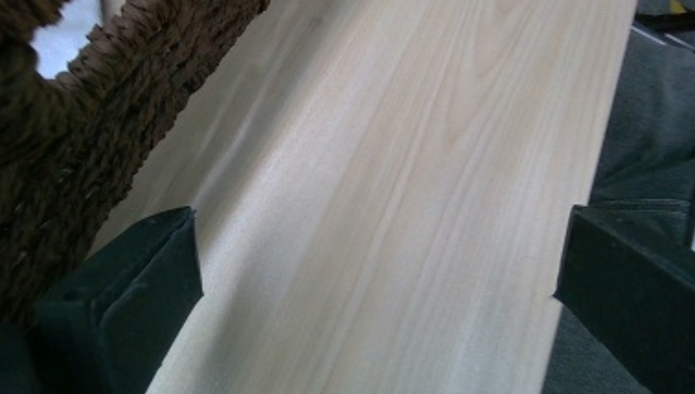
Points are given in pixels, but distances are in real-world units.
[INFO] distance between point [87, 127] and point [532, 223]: 17.3 centimeters
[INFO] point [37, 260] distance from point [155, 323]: 6.7 centimeters
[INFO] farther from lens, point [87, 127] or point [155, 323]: Point [87, 127]
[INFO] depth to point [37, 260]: 11.2 centimeters
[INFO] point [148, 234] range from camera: 7.6 centimeters
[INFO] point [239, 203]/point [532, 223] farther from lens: Point [532, 223]
